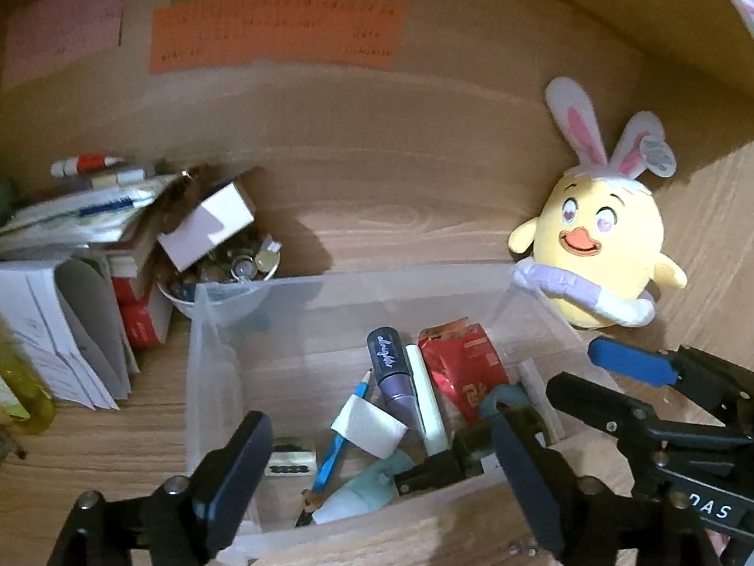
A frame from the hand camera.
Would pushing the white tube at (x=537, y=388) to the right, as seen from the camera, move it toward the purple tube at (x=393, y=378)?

no

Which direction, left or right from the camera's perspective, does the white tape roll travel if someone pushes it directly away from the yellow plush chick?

left

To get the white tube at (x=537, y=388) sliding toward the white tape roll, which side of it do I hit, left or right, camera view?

right

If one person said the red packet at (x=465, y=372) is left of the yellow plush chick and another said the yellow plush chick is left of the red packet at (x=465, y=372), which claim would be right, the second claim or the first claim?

the first claim

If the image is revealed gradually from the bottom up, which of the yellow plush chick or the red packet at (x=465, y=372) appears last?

the yellow plush chick

